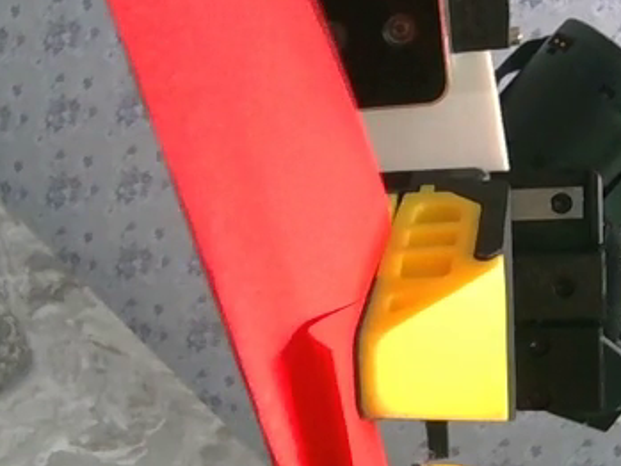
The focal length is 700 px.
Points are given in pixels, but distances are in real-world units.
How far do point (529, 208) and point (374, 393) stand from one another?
0.333ft

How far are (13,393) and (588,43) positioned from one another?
0.505m

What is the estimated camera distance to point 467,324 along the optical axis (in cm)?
12.9

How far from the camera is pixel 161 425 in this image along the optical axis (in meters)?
0.673

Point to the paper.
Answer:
(235, 116)

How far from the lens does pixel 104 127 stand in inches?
31.53

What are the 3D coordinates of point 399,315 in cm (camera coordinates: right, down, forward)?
(1.6, 1.5, 12.3)

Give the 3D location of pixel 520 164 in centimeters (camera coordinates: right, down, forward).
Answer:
(7.8, -2.5, 25.4)

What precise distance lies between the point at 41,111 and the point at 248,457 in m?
0.453

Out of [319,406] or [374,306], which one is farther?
[374,306]

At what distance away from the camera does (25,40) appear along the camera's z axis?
81.0 cm

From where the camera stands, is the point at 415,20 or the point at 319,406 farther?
the point at 415,20

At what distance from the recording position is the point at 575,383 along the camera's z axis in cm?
18.9

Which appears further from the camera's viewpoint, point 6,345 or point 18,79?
point 18,79

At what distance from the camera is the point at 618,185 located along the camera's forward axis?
269mm

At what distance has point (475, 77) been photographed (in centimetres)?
18.8

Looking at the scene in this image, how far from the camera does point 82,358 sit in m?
0.665

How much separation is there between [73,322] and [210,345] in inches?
6.28
